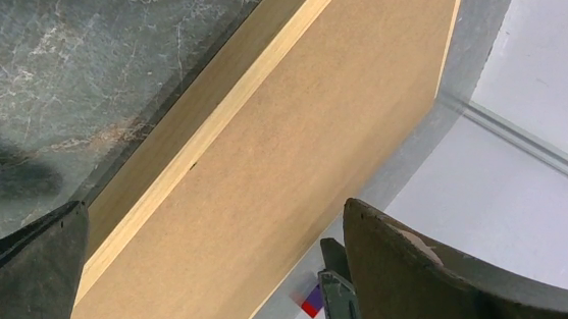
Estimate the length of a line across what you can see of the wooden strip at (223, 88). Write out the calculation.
Physical size: about 2.1 cm
Endpoints: (202, 70), (243, 104)
Size in pixels = sqrt((243 - 202)^2 + (104 - 70)^2) = 53 px
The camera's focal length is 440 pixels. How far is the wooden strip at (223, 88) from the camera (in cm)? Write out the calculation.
Depth = focal length * physical size / size in pixels = 440 * 2.1 / 53 = 17.4 cm
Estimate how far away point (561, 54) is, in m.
0.596
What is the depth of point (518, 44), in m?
0.636
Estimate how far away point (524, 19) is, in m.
0.582
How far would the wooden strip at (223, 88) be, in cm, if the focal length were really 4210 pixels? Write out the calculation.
Depth = focal length * physical size / size in pixels = 4210 * 2.1 / 53 = 166.8 cm
